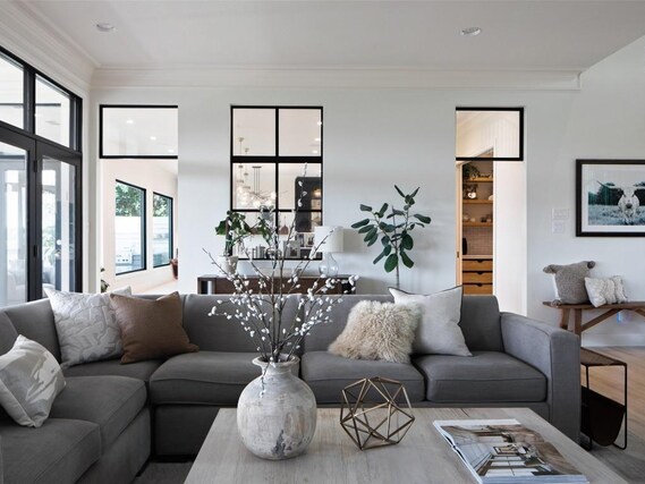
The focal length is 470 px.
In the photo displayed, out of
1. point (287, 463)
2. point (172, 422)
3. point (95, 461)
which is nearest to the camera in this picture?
point (287, 463)

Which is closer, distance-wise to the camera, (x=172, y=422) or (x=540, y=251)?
(x=172, y=422)

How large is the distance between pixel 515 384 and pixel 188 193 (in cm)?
391

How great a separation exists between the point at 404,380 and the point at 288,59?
3.66m

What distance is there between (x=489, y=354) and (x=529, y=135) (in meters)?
3.39

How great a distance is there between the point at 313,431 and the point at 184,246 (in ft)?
13.2

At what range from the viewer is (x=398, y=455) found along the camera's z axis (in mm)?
1603

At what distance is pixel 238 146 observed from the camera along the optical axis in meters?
5.36

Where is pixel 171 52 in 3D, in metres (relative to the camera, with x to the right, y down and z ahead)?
(-1.53, -1.91, 4.72)

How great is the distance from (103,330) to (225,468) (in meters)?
1.57

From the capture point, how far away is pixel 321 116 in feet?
17.6

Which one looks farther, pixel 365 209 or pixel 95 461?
pixel 365 209

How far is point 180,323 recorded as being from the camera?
295cm

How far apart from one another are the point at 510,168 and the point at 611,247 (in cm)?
143

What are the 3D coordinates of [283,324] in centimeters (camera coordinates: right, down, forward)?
(-25, 54, 307)

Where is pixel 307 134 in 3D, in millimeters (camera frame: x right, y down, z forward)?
(-171, -1235, 5404)

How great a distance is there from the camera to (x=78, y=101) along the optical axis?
16.5 ft

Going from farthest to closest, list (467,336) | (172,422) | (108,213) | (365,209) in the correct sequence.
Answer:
1. (108,213)
2. (365,209)
3. (467,336)
4. (172,422)

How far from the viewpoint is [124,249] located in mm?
9035

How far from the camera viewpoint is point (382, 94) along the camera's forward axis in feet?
17.5

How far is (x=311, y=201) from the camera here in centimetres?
543

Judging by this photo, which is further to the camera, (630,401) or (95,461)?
(630,401)

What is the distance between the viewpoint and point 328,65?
16.7 ft
